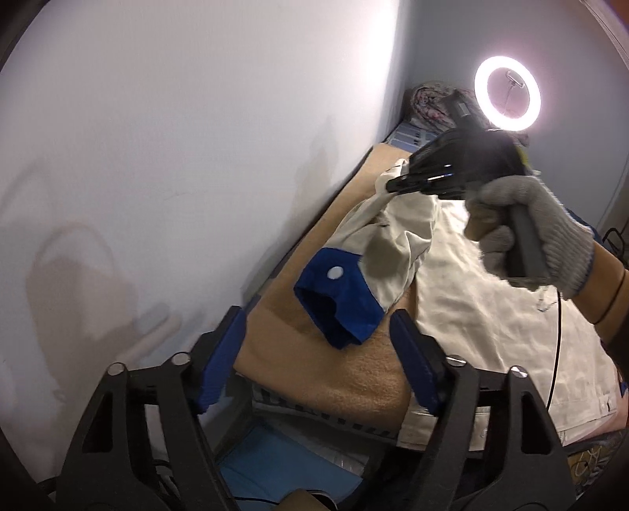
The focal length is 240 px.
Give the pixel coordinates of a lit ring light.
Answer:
(507, 92)

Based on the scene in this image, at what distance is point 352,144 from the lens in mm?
474

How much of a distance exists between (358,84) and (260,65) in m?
0.289

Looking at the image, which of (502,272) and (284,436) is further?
(284,436)

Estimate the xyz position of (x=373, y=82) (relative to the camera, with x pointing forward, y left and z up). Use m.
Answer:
(0.438, -0.131, 0.375)

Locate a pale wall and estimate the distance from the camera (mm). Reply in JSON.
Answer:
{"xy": [177, 157], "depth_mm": 133}

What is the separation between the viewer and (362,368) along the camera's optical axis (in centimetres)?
22.5

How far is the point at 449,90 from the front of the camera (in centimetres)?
87.0

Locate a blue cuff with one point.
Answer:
[337, 302]

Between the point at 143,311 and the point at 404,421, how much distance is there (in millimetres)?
255

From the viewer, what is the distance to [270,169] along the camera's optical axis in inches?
9.59

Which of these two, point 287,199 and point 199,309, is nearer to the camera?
point 199,309

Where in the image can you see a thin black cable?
(559, 335)

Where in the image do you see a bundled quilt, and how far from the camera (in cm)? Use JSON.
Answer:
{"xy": [432, 102], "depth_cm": 94.8}

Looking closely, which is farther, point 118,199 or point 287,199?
point 287,199

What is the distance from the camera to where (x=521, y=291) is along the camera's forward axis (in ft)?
1.023

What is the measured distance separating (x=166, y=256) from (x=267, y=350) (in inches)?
5.48

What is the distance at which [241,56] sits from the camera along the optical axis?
132 mm

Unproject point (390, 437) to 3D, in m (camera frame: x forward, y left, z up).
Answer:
(0.226, -0.095, -0.230)

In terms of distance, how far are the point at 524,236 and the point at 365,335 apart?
172 mm

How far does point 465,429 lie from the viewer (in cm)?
4.3

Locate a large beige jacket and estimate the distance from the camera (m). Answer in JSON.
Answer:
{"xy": [491, 314], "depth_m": 0.279}

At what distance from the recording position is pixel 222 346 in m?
0.089
